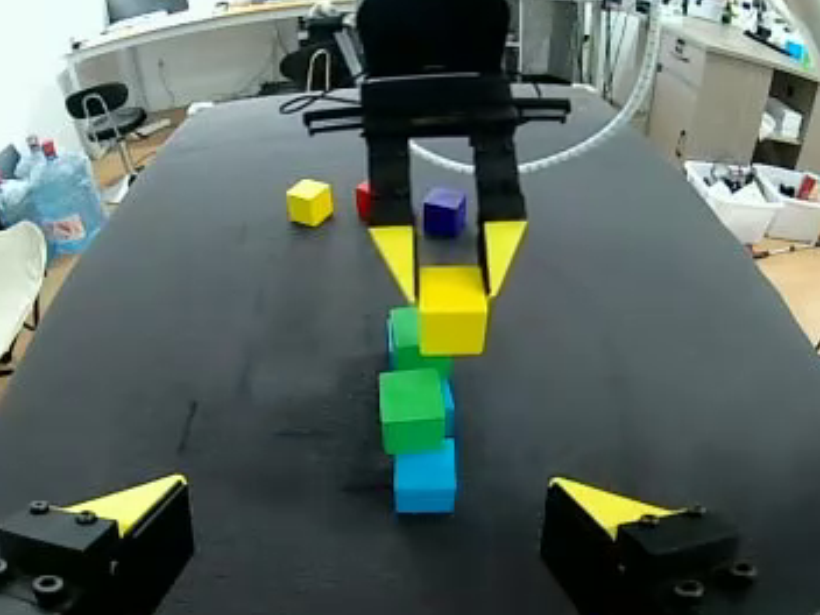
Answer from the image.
Is the purple cube @ (443, 201) down or up from the yellow cube @ (453, 297), going by the image?
=> up
Ignoring horizontal offset, is the yellow cube @ (453, 297) down or up from the green cube @ (413, 399) in the frame?
=> up
To reach the purple cube @ (443, 201) in this image, which way should the bright blue cube @ (422, 471) go vertically?
=> up
The purple cube @ (443, 201) stays put while the bright blue cube @ (422, 471) is moved to it. Is that move closer to the camera or farther from the camera?
=> farther
depth check: moving the yellow cube @ (453, 297) to the purple cube @ (443, 201), does it go closer to the camera or farther from it?
=> farther
